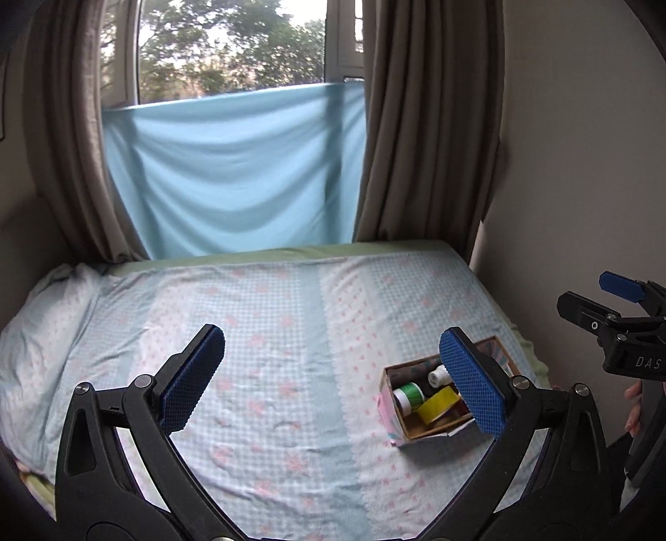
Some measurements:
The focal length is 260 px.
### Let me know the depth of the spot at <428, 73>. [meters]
0.724 m

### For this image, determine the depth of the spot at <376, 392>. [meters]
0.557 m

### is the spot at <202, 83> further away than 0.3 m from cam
Yes

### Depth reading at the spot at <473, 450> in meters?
0.384 m

